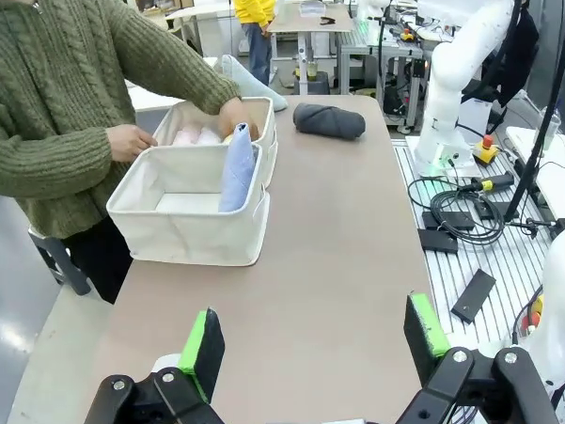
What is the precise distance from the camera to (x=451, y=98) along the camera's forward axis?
3.001 ft

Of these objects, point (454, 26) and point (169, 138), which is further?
point (454, 26)

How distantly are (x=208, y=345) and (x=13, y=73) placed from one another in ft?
2.233

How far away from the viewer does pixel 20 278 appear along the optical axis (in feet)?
5.710

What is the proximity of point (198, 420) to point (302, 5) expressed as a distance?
9.689 ft

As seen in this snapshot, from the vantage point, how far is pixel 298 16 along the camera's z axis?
2377mm

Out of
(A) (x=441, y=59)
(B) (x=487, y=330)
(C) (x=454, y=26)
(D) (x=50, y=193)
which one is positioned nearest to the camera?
(D) (x=50, y=193)

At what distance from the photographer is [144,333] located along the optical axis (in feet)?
1.793

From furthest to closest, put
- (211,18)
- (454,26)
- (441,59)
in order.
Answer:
(211,18) → (454,26) → (441,59)

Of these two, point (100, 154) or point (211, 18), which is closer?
point (100, 154)

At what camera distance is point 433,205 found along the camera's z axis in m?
0.927

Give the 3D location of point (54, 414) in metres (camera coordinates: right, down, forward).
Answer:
(-1.049, 0.938, 1.120)

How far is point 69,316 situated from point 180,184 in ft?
4.351

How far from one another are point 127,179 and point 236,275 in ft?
1.006

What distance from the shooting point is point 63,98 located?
58.4 centimetres

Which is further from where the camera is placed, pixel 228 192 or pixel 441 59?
pixel 441 59

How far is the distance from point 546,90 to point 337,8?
2.579 m

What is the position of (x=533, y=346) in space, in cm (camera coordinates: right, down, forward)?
(39.6, 21.1, 40.2)

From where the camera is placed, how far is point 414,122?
2668mm

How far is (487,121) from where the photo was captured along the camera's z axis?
218.5cm

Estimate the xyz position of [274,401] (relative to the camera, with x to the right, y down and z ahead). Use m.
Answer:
(-0.012, 0.285, 0.457)

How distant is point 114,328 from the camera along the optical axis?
55.2 centimetres

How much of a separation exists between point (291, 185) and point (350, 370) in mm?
459
